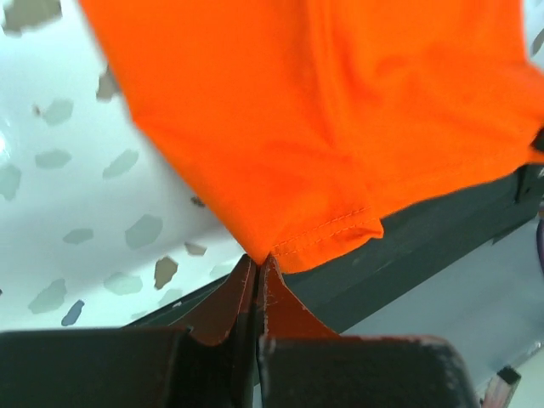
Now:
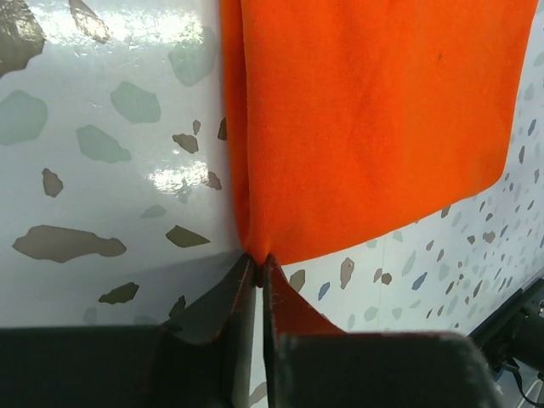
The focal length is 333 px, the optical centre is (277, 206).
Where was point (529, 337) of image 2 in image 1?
out of view
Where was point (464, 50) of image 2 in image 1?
out of view
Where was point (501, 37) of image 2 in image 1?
out of view
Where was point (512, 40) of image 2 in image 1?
out of view
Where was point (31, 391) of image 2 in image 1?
on the gripper
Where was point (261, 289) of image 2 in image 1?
on the gripper
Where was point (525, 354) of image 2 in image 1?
out of view
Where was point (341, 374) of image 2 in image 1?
on the gripper
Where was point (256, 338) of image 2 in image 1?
on the gripper
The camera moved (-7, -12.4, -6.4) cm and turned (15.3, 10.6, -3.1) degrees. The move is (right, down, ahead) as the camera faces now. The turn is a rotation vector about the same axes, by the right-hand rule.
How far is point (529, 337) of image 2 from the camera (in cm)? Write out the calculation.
Match in image 1: out of view, so can't triangulate
Depth ≈ 39.6 cm
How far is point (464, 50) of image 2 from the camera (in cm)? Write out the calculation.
Match in image 1: out of view, so can't triangulate
Depth ≈ 18.7 cm
